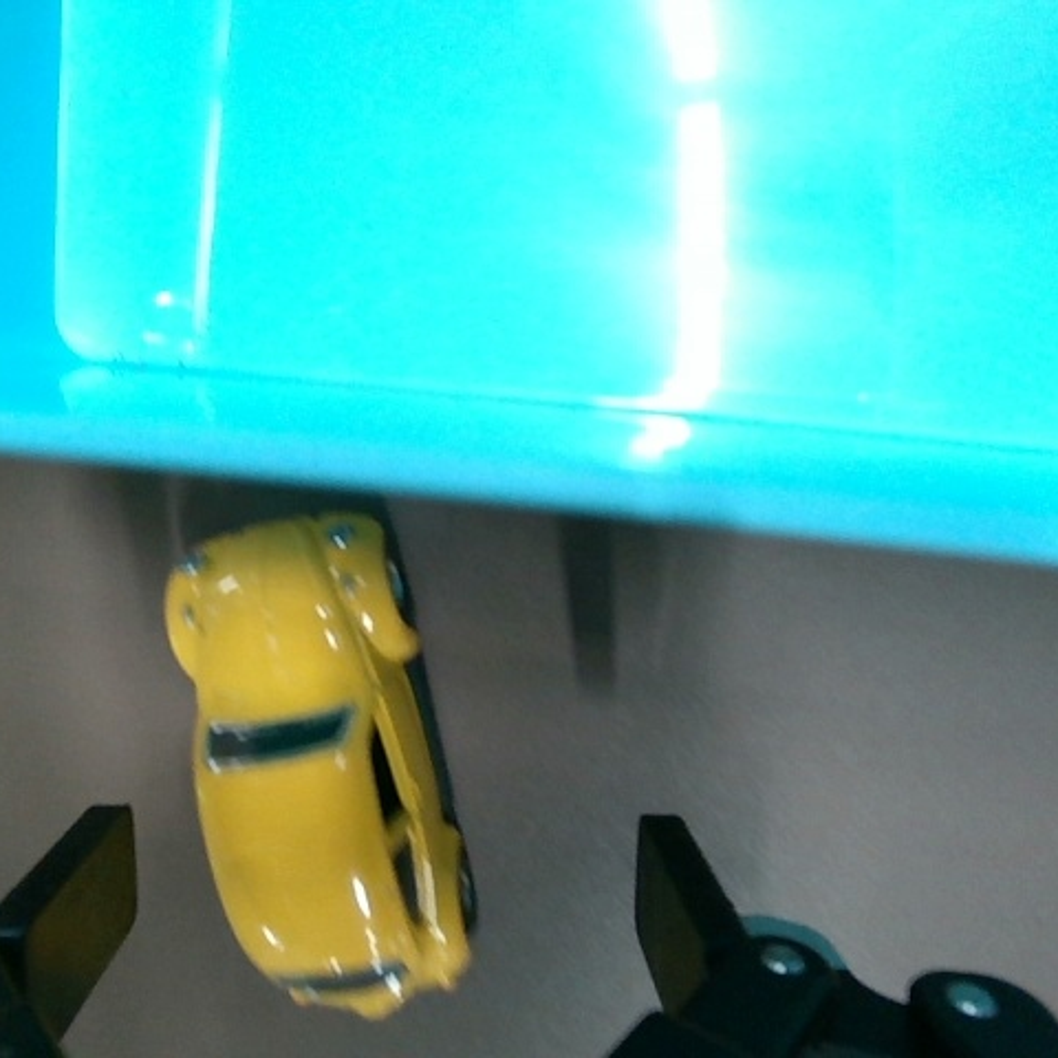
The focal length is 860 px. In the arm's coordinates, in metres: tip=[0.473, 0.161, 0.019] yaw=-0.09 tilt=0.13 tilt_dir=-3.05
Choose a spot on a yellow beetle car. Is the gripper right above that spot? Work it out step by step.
Yellow beetle car: at (320, 752)
Where the gripper would land: (387, 861)
Error right in the picture ≈ -0.011 m
Error up in the picture ≈ 0.023 m
Picture right, in the arm's axes = (cos(yaw), sin(yaw)) = (cos(-0.09), sin(-0.09)) = (0.996, -0.090)
Picture up, in the arm's axes = (-sin(yaw), cos(yaw)) = (0.090, 0.996)
Move = error right × picture right + error up × picture up = -0.011 × (0.996, -0.090) + 0.023 × (0.090, 0.996) = (-0.009, 0.024) m
Goal = tip + move = (0.473, 0.161) + (-0.009, 0.024) = (0.464, 0.185) m
Length of the move = √((-0.009)² + 0.024²) = 0.026 m
Lined up (within 0.02 m)? 0.026 ≥ 0.02, so no
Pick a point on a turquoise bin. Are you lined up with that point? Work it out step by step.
Turquoise bin: at (611, 439)
Where the gripper would land: (387, 861)
Error right in the picture ≈ 0.043 m
Error up in the picture ≈ 0.080 m
Picture right, in the arm's axes = (cos(yaw), sin(yaw)) = (cos(-0.09), sin(-0.09)) = (0.996, -0.090)
Picture up, in the arm's axes = (-sin(yaw), cos(yaw)) = (0.090, 0.996)
Move = error right × picture right + error up × picture up = 0.043 × (0.996, -0.090) + 0.080 × (0.090, 0.996) = (0.050, 0.076) m
Goal = tip + move = (0.473, 0.161) + (0.050, 0.076) = (0.523, 0.237) m
Length of the move = √(0.050² + 0.076²) = 0.091 m
Lined up (within 0.02 m)? 0.091 ≥ 0.02, so no
